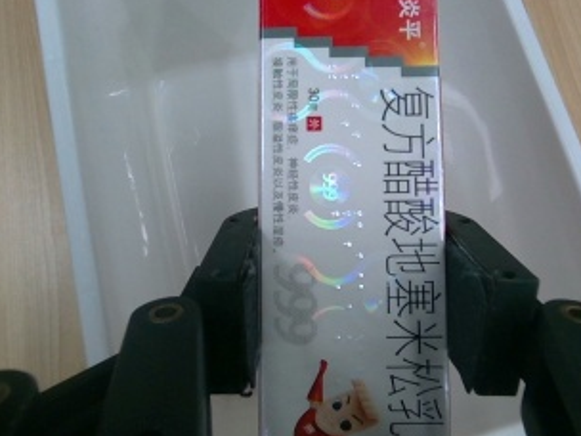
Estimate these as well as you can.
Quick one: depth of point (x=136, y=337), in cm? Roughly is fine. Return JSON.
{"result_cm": 6}
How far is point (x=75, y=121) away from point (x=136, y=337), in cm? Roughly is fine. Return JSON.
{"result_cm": 10}
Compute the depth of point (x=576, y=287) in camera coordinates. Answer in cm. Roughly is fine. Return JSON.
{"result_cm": 16}
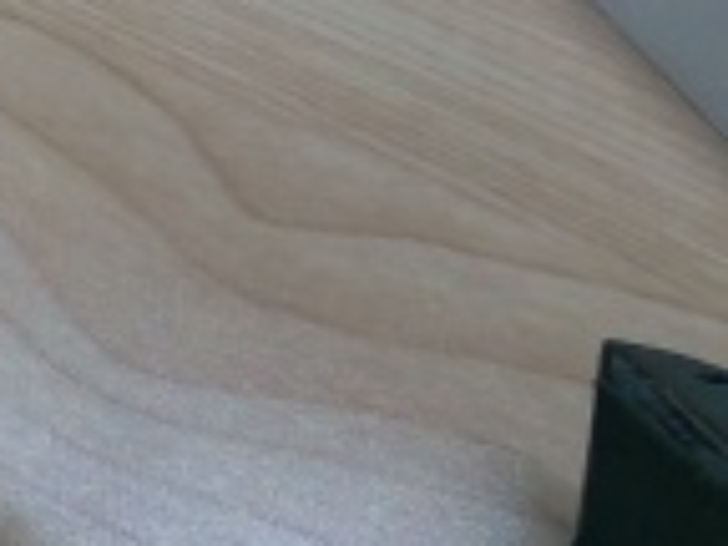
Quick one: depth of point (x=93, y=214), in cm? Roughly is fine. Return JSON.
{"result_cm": 13}
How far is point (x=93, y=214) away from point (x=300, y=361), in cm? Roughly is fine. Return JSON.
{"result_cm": 3}
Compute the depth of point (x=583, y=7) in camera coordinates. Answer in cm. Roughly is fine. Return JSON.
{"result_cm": 16}
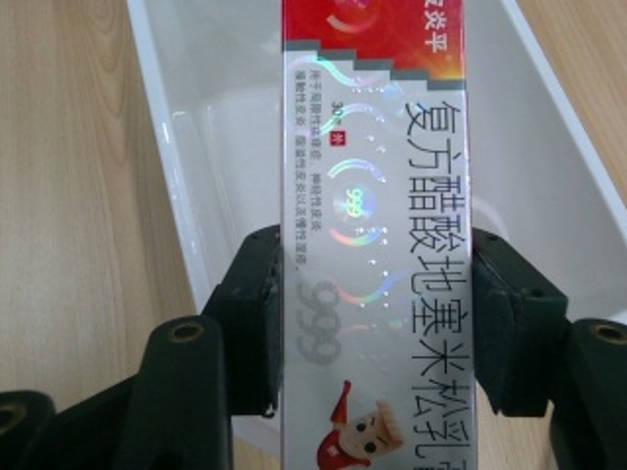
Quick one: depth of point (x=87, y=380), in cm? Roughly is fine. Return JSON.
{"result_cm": 26}
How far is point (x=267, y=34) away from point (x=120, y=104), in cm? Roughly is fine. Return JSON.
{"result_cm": 12}
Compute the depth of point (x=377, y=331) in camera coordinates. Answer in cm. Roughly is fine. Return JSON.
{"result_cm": 8}
